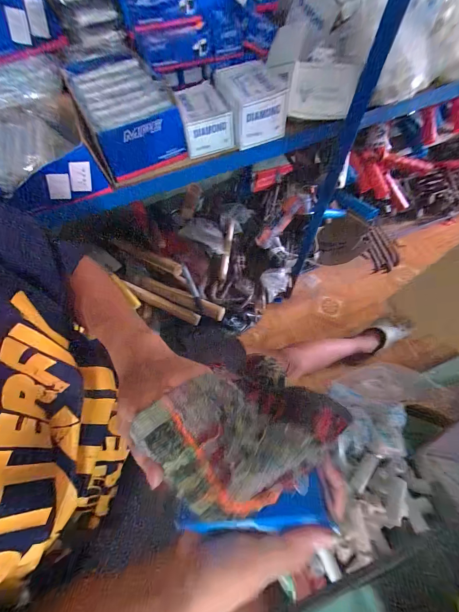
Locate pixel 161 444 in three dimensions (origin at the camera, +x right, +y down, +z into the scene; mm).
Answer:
(-47, 96, 176)

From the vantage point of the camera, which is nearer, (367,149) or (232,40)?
(232,40)

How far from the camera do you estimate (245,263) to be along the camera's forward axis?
94.3 centimetres

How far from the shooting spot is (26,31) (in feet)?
1.53

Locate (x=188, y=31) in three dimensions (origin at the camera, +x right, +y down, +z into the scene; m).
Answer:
(-0.073, -0.487, 0.468)

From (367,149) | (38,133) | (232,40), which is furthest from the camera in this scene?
(367,149)

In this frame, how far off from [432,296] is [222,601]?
1264mm

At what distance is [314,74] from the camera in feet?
1.50

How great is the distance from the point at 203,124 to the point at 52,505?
21.54 inches

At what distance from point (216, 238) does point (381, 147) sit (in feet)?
1.87

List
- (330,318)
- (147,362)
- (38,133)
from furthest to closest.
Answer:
(330,318), (38,133), (147,362)

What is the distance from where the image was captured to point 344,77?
451 millimetres

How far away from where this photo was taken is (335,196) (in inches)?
34.38

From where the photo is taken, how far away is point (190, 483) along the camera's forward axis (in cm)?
17.0

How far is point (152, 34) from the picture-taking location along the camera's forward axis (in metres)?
0.47

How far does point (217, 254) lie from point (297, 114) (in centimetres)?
48.8

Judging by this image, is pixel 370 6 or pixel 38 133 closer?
pixel 38 133

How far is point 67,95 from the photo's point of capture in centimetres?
43.8

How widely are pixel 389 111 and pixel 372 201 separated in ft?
1.12

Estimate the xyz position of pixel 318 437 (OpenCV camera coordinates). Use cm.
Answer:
(5.7, 8.5, 16.3)

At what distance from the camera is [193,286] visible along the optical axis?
0.94m

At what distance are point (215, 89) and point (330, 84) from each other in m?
0.20

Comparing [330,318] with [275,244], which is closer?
[275,244]
